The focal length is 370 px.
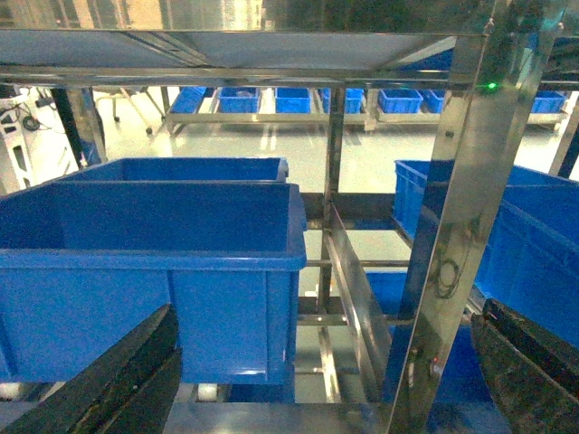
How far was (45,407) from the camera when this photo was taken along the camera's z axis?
68mm

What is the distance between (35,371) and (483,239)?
0.502 meters

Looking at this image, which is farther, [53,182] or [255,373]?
[53,182]

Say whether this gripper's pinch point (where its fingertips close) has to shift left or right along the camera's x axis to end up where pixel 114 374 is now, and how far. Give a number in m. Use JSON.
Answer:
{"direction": "left", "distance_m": 0.046}

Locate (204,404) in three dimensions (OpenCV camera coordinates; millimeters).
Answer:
(-108, 207, 422)

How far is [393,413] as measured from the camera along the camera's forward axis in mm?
359

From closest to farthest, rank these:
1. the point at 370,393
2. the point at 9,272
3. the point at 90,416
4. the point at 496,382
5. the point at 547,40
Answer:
the point at 90,416
the point at 496,382
the point at 547,40
the point at 9,272
the point at 370,393

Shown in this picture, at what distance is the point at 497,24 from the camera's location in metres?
0.189

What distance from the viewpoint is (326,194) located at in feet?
3.423

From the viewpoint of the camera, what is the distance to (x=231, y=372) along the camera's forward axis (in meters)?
0.424

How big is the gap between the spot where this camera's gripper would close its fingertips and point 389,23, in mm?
167

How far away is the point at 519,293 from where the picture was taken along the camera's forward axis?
19.96 inches

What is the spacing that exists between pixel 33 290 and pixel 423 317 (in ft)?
1.290

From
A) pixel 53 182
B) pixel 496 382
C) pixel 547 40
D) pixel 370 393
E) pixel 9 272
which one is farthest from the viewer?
pixel 53 182

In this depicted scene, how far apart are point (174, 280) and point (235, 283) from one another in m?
0.065

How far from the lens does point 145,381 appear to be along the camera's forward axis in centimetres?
8.5

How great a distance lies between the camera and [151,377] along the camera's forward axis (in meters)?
0.087

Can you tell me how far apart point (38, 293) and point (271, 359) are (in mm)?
262

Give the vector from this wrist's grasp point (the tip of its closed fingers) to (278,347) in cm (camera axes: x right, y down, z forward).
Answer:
(-3.1, 11.5, 31.5)

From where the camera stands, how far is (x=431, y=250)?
0.852 feet

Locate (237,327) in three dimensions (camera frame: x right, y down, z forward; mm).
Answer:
(-66, 111, 401)

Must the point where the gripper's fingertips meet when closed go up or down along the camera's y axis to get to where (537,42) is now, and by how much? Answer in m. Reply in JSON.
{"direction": "up", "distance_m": 0.121}

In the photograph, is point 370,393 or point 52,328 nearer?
point 52,328

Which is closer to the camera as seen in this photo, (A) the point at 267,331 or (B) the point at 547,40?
(B) the point at 547,40

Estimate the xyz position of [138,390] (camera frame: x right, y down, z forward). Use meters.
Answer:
(-0.036, 0.037, 0.082)

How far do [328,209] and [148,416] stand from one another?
0.976 m

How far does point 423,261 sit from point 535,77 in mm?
136
